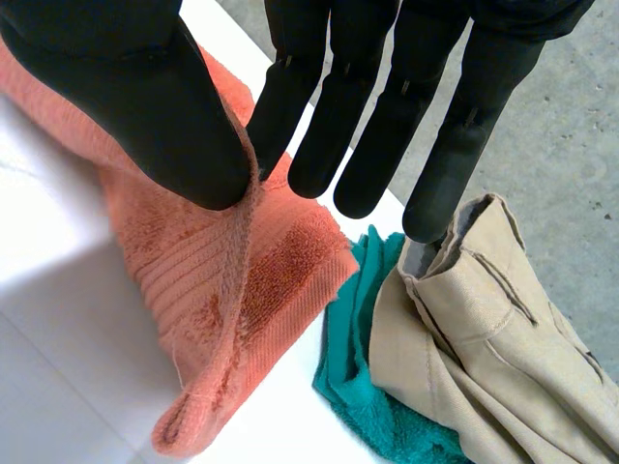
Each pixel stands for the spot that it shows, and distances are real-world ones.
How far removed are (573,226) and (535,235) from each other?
0.164 ft

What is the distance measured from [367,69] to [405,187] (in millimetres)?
509

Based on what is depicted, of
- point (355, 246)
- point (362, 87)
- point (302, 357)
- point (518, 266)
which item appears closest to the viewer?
point (362, 87)

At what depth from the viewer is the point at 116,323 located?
0.522ft

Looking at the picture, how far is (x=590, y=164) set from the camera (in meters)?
0.52

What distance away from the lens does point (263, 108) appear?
13.0cm

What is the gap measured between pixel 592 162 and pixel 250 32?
54.4cm

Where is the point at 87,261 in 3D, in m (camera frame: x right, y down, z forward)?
(-0.095, 0.014, 0.165)

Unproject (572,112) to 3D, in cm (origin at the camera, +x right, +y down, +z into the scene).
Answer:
(35.8, -15.7, 50.8)

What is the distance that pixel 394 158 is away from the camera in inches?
5.15

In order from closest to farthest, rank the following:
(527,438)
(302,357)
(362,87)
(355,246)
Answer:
1. (362,87)
2. (527,438)
3. (302,357)
4. (355,246)

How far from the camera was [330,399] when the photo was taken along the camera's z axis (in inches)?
8.42

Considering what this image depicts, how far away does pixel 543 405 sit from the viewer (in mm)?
186

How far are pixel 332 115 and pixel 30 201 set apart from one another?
0.14 meters

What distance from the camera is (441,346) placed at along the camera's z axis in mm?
207

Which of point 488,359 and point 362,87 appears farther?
point 488,359

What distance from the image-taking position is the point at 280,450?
17.8 cm

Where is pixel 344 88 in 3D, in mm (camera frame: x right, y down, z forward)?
(13, -48, 131)

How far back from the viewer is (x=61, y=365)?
0.14 metres

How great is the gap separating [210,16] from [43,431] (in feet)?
1.91

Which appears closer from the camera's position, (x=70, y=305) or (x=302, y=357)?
(x=70, y=305)

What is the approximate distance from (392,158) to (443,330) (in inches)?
4.39

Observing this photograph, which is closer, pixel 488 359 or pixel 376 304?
pixel 488 359
